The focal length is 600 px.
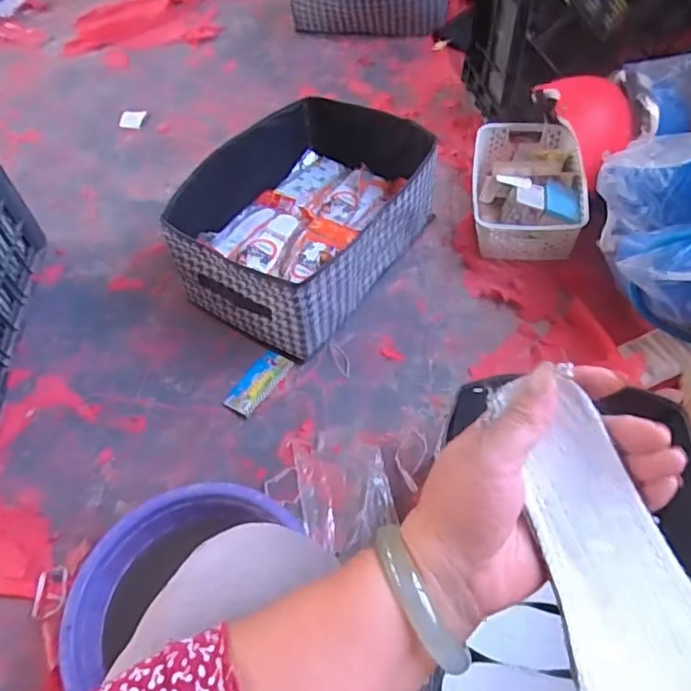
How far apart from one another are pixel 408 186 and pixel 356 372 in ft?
1.045

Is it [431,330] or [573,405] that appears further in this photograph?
[431,330]

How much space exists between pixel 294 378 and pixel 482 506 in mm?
730

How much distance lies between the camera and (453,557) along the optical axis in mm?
280

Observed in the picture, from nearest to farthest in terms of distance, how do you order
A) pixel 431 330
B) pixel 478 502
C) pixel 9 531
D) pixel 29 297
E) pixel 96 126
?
pixel 478 502
pixel 9 531
pixel 431 330
pixel 29 297
pixel 96 126

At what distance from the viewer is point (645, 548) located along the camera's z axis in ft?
0.917

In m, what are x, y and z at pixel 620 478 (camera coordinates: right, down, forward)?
(0.132, 0.064, 0.287)

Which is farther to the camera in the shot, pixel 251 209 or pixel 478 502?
pixel 251 209

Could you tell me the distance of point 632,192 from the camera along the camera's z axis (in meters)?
0.852

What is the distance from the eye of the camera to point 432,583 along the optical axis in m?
0.281

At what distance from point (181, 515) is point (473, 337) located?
1.784ft

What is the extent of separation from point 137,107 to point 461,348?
1061 mm

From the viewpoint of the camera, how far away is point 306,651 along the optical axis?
0.867 feet

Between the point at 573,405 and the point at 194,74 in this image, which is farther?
the point at 194,74

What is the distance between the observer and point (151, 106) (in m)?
1.502

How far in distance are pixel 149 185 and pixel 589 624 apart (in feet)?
4.010

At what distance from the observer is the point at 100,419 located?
0.976 metres

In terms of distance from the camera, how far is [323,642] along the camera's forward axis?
26.4 cm

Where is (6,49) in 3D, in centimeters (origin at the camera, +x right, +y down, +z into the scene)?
(-96.3, -84.2, 170.3)

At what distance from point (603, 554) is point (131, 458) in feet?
2.577

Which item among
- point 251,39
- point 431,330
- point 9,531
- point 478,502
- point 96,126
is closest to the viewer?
point 478,502

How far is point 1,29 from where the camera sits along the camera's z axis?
1793 mm

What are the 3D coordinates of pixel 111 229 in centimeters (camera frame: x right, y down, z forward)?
(-48.2, -23.9, 123.6)
